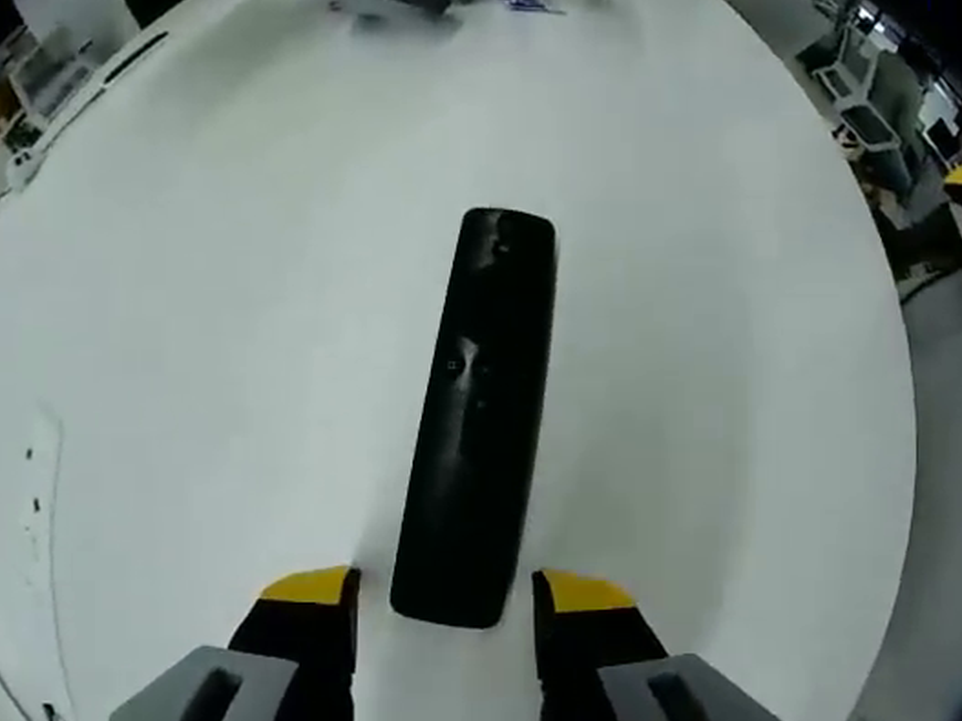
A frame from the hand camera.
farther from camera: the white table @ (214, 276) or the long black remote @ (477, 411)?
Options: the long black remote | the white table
the white table
